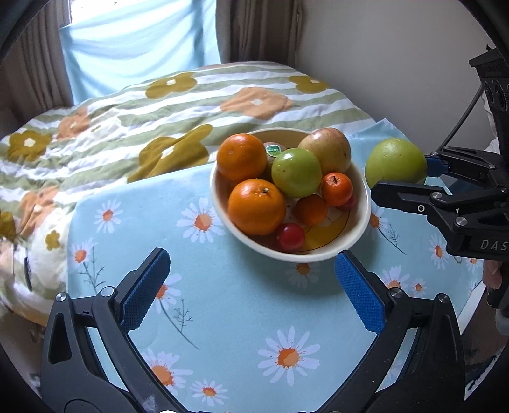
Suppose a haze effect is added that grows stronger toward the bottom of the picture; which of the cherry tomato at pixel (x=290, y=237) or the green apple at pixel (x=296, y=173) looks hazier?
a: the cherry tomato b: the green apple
a
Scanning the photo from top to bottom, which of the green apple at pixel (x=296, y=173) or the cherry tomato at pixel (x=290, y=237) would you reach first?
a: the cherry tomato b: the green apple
b
